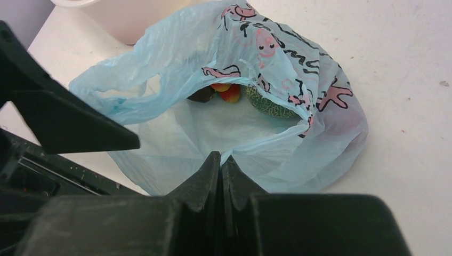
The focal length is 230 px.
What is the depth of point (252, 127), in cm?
38.5
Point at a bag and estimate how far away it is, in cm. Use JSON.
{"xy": [215, 44], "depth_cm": 30.9}
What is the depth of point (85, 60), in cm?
55.2
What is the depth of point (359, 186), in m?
0.325
